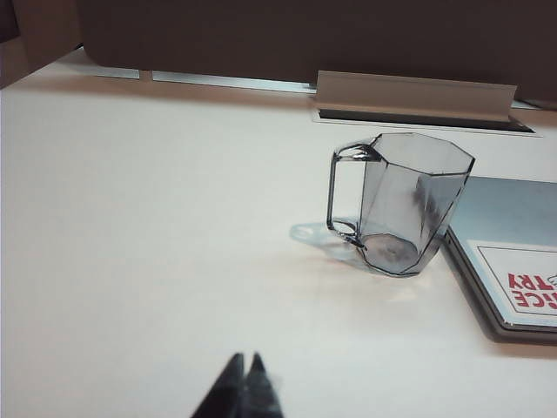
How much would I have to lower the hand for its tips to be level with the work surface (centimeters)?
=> 13.8 centimetres
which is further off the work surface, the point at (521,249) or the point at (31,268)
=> the point at (521,249)
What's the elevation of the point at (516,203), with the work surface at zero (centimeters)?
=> 2.1 centimetres
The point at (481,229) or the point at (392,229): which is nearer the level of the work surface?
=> the point at (481,229)
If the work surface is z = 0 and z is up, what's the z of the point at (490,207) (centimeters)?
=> 2.1 centimetres
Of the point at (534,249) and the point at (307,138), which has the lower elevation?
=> the point at (307,138)
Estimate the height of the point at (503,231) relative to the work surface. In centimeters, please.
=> 2.1 centimetres
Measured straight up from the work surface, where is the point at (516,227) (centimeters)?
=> 2.2 centimetres
